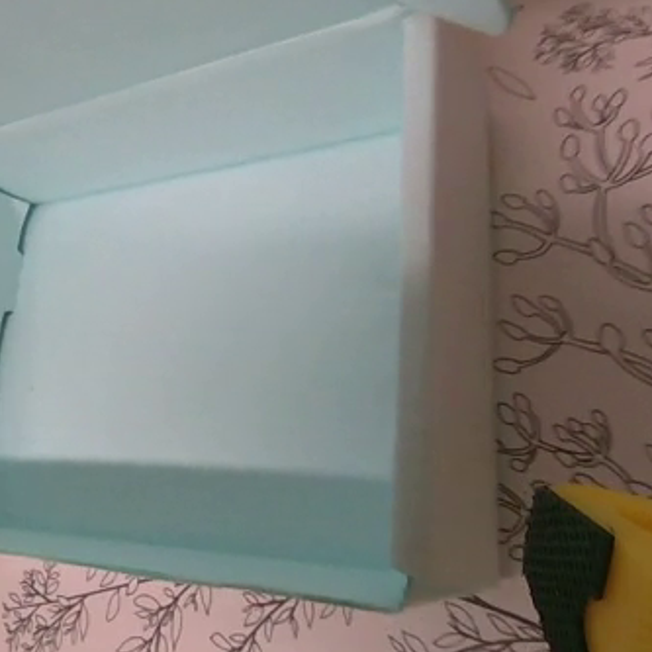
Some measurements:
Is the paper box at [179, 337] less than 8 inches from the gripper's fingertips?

yes

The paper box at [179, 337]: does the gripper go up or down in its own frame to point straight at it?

down

